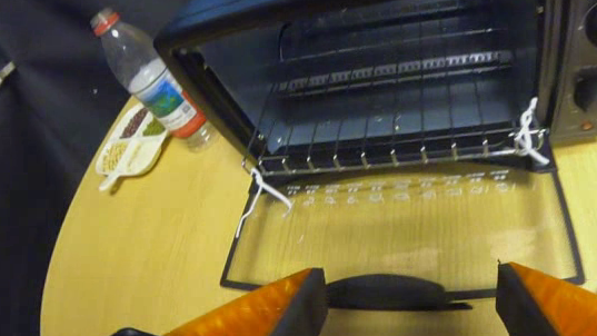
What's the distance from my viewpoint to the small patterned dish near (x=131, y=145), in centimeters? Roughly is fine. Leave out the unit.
48
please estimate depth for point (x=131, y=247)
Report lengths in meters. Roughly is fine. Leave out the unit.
0.37
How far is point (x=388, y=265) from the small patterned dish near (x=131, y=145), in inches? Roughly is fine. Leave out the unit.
16
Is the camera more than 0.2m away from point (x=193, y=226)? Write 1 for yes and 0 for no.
1
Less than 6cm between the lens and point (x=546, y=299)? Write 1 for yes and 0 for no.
0
